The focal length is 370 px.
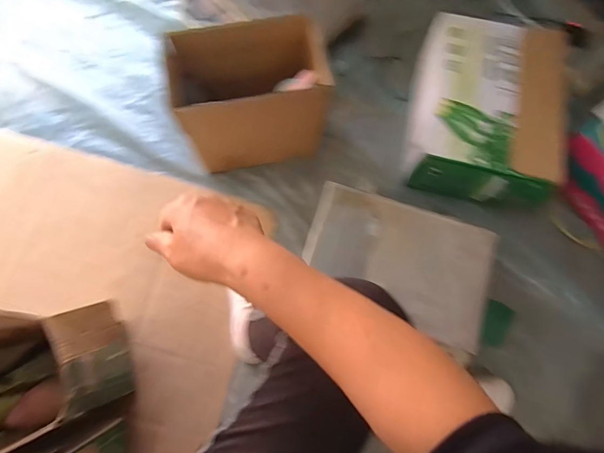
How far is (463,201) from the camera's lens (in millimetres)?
835

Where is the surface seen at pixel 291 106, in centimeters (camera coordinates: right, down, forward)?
(-1.9, -21.3, 65.7)

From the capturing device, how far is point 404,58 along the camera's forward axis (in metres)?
0.947

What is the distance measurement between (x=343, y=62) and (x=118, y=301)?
2.480ft

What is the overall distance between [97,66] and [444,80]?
805mm

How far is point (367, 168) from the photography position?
812 millimetres

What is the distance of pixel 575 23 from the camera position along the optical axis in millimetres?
912

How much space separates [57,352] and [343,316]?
42.0cm

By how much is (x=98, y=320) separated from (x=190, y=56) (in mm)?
458

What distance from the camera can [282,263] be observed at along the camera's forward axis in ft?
0.839

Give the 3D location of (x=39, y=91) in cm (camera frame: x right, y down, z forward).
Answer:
(-61.8, -31.9, 85.7)

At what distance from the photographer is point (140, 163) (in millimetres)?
854

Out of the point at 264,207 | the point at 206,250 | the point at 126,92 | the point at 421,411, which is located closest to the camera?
the point at 421,411

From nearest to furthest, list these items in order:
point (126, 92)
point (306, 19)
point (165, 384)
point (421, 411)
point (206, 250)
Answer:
point (421, 411), point (206, 250), point (306, 19), point (165, 384), point (126, 92)

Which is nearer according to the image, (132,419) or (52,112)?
(132,419)

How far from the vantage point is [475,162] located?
70.6 cm

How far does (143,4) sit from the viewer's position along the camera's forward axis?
0.932 m

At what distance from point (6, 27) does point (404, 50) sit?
1008 millimetres

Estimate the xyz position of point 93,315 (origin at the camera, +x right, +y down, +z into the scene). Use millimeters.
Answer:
(-297, 127, 519)

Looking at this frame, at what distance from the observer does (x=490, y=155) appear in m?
0.705

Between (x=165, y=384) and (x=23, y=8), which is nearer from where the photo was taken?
(x=165, y=384)

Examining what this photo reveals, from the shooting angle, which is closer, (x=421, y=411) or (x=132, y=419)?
(x=421, y=411)

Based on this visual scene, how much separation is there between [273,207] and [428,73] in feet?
1.452
